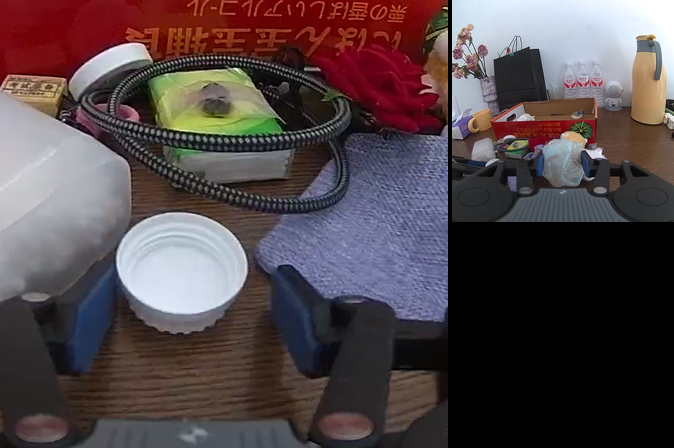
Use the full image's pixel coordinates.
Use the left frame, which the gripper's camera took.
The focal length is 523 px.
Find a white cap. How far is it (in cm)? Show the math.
Position in the image: (181, 273)
Opposite edges: (140, 319), (215, 220)
Apparent size = √((215 − 140)² + (319 − 220)²) = 124 px
Physical size ≈ 3.9 cm
Depth = focal length × physical size ÷ apparent size = 523 × 3.9 ÷ 124 = 16.4 cm
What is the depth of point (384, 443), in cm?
5.8
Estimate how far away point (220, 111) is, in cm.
21.9
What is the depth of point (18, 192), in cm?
15.1
